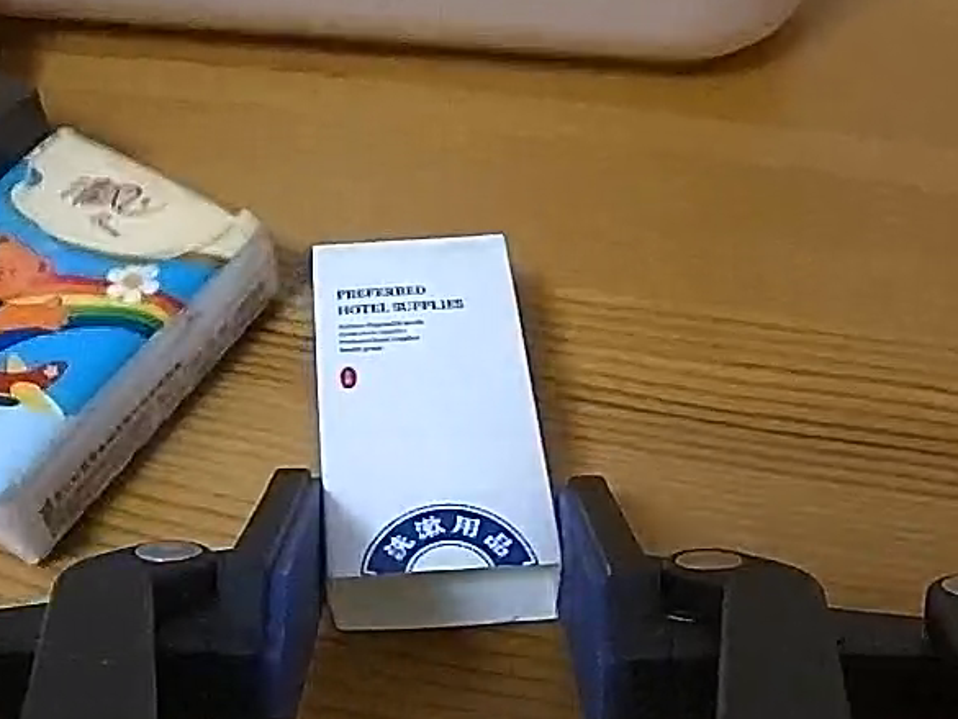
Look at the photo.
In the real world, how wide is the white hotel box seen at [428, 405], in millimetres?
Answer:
About 28 mm across.
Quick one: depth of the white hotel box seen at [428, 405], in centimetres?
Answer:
It's 16 cm away.
